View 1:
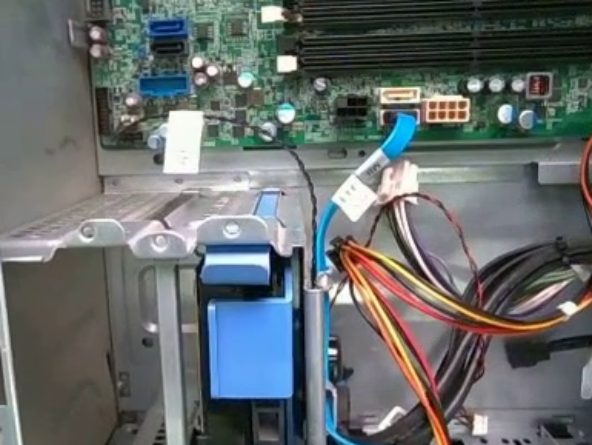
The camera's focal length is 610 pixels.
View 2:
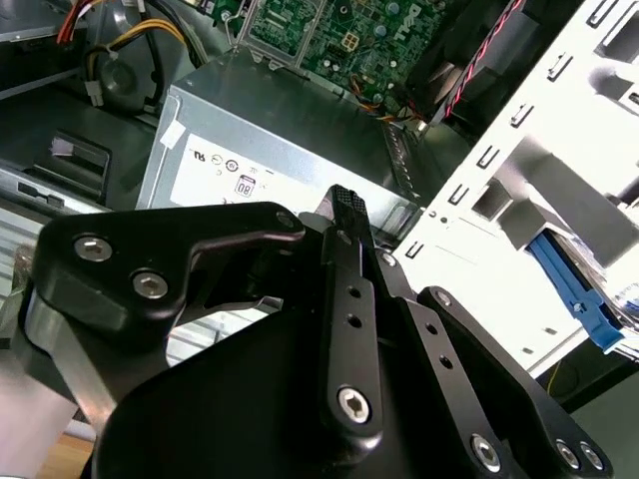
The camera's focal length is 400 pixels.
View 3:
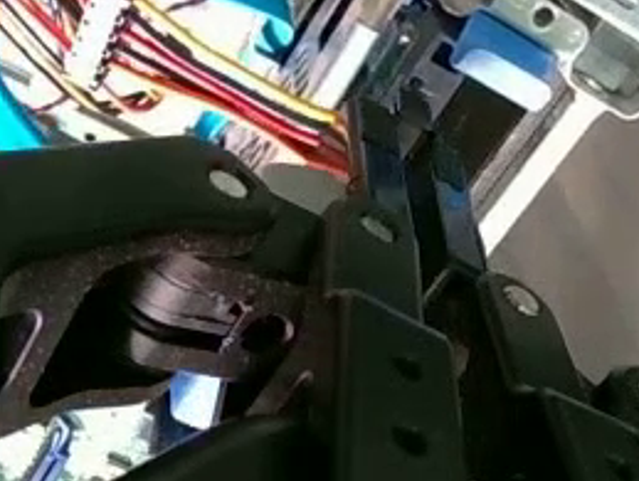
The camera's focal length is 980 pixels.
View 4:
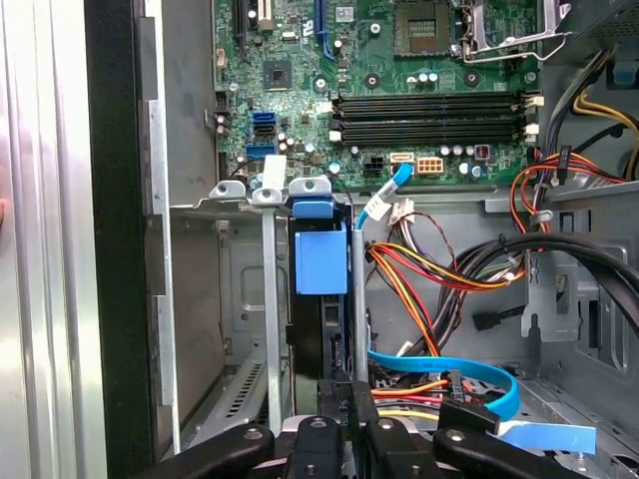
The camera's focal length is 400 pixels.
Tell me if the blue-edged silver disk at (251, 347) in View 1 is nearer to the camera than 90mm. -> Nope
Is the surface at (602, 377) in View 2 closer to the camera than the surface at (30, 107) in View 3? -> Nope
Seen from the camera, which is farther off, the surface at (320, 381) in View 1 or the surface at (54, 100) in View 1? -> The surface at (54, 100) in View 1
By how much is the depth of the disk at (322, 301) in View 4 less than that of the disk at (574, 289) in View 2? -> 129mm
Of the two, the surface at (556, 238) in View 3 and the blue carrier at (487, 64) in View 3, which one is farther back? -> The surface at (556, 238) in View 3
